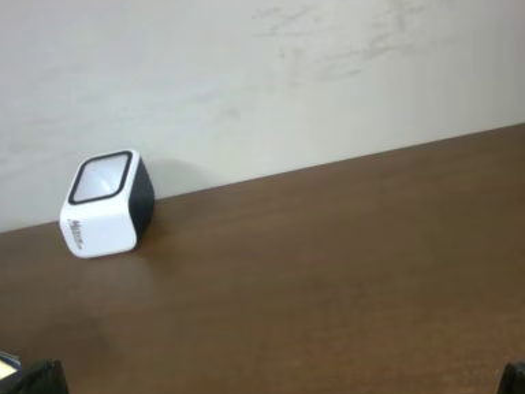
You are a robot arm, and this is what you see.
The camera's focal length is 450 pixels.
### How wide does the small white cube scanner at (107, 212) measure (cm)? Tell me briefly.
Edge to edge, the small white cube scanner at (107, 212) spans 11.6 centimetres.

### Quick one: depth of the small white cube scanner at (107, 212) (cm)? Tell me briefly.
The distance from the camera to the small white cube scanner at (107, 212) is 51.0 centimetres.

